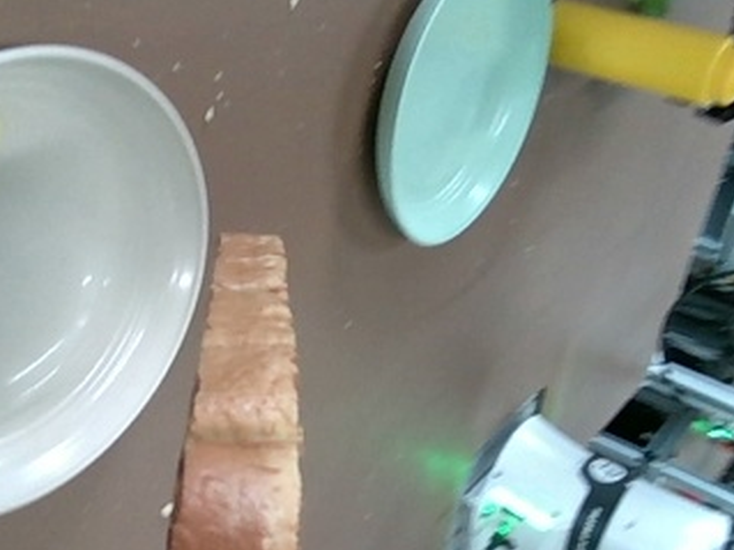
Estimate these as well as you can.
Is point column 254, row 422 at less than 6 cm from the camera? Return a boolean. false
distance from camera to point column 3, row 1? 32.2 cm
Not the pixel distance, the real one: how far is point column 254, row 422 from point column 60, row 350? 29.6 cm
